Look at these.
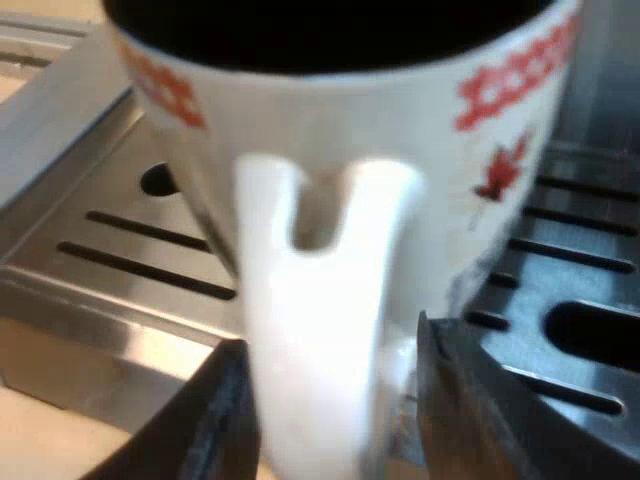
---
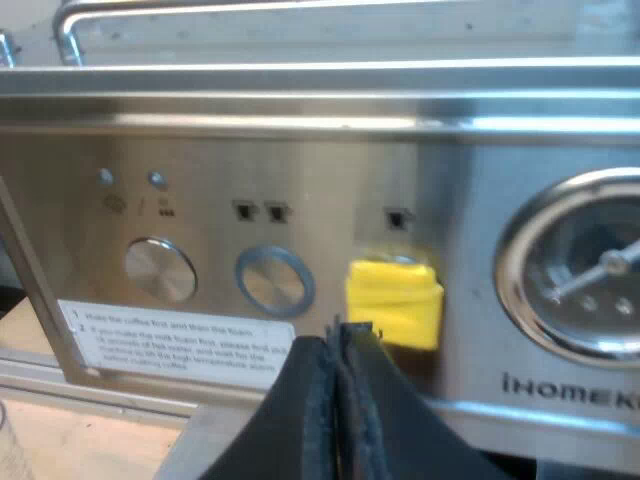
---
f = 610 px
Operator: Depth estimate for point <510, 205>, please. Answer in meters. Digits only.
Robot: 0.120
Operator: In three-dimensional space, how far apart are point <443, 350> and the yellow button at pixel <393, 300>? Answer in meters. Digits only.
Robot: 0.019
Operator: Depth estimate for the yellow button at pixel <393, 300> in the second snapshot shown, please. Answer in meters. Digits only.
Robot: 0.134
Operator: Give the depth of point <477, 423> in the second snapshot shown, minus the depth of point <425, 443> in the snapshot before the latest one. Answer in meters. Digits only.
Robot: 0.020
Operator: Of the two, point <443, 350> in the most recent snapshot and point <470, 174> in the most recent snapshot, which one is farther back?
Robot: point <443, 350> in the most recent snapshot
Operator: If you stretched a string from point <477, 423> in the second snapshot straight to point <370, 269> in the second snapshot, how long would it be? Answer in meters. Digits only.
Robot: 0.050
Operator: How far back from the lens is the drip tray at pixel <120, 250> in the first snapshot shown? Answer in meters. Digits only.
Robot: 0.205
